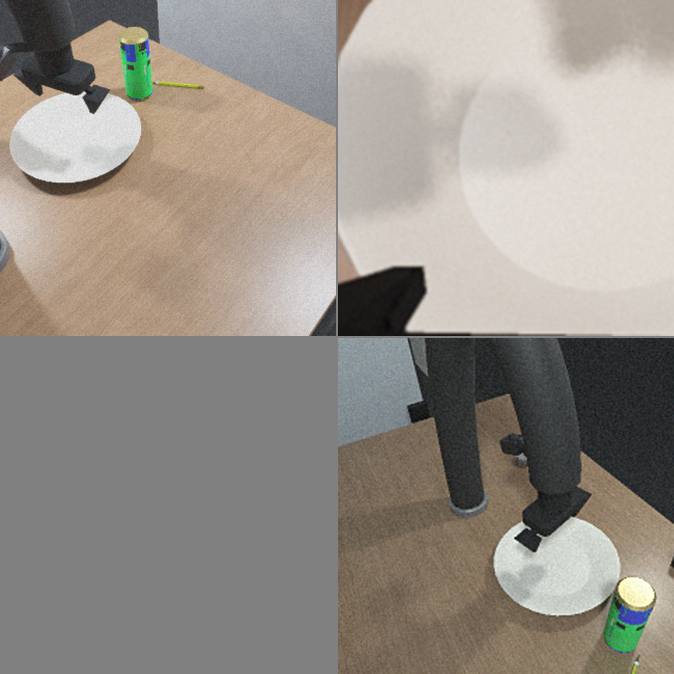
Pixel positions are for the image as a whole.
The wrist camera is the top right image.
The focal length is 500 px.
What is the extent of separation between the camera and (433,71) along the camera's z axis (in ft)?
0.72

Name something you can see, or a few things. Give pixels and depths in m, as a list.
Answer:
- plate (600, 124): 0.221 m

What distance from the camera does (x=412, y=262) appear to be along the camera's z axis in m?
0.25

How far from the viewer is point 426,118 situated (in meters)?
0.23

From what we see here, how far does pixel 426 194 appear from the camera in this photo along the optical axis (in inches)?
9.70

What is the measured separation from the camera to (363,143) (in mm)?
231

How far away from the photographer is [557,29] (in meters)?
0.21

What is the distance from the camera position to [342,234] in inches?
9.61

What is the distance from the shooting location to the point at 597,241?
0.24 m
